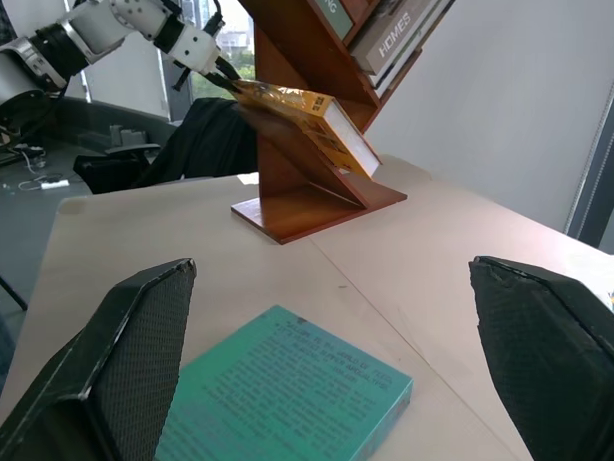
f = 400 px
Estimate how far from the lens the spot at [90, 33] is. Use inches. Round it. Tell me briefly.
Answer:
The spot at [90, 33] appears at a camera distance of 18 in.
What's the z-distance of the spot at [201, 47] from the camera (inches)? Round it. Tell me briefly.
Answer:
The spot at [201, 47] has a depth from the camera of 20 in.
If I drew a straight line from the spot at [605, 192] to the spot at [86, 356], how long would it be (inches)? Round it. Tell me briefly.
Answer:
The spot at [605, 192] and the spot at [86, 356] are 38 in apart.
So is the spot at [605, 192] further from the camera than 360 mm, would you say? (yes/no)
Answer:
yes
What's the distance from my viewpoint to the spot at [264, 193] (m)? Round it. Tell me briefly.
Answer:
The distance between the lens and the spot at [264, 193] is 0.73 m.
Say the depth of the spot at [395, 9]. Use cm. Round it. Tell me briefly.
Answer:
The camera is separated from the spot at [395, 9] by 55 cm.
